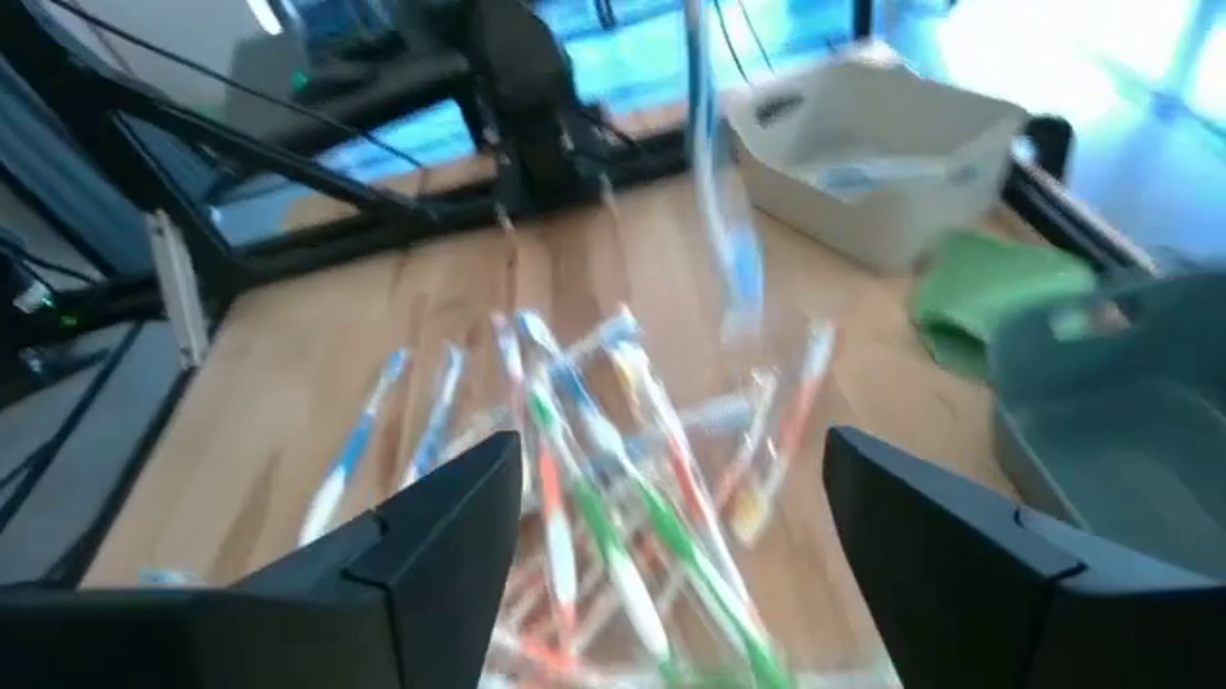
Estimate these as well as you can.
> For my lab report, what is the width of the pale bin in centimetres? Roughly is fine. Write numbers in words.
Twenty-three centimetres.
